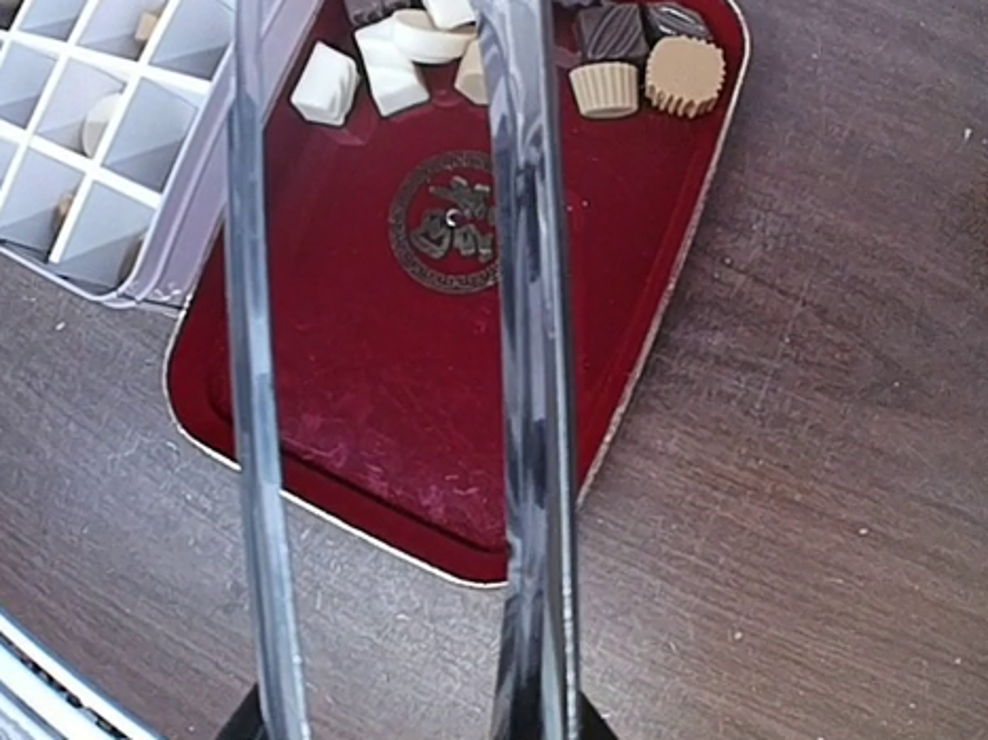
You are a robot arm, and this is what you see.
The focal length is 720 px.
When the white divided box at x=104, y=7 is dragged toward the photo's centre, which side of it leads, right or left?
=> Right
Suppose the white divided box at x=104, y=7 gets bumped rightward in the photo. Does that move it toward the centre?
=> Yes
